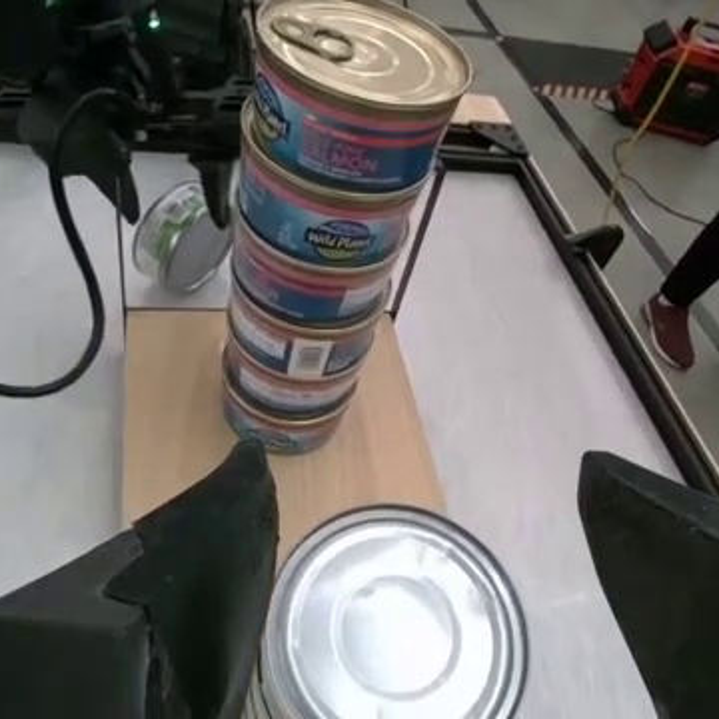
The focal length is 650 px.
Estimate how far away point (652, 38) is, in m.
2.738
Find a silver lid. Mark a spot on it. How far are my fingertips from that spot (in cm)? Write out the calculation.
Where the fingertips would meet: pixel (437, 472), depth ≈ 10.9 cm
Silver lid: pixel (364, 48), depth ≈ 25.6 cm
Ahead = object depth - fingertip depth = 25.6 - 10.9 = 14.7 cm
Right of the fingertips ≈ -1.4 cm
Down from the fingertips ≈ -14.3 cm
Straight-line distance = sqrt(ahead^2 + right^2 + down^2) = sqrt(14.7^2 + (-1.4)^2 + (-14.3)^2) = 20.6 cm
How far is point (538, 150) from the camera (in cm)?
261.0
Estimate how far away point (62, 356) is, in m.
0.475
